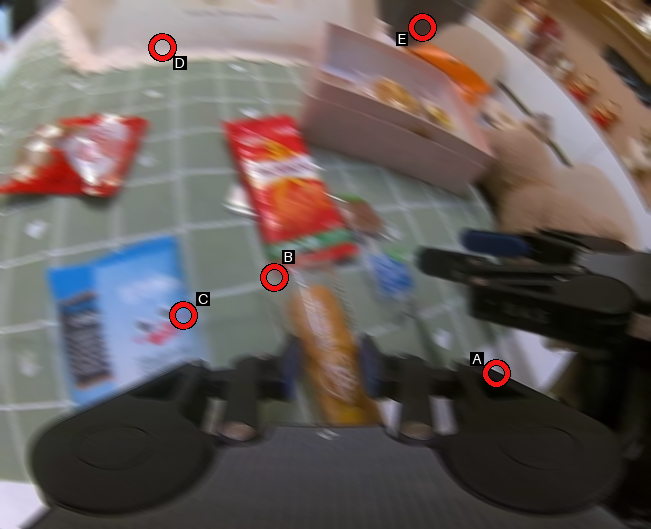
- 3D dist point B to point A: 15 cm
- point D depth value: 26 cm
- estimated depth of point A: 8 cm
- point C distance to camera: 16 cm
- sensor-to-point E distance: 119 cm
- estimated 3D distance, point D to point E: 156 cm
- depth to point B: 20 cm
